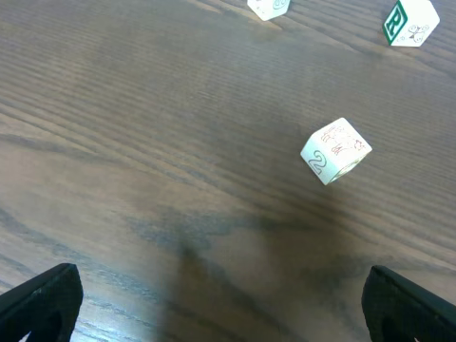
2 cm wide hole, the white cube at <334, 150> pass or not Answer: No
What depth does the camera see the white cube at <334, 150> at? Answer: 20.6 cm
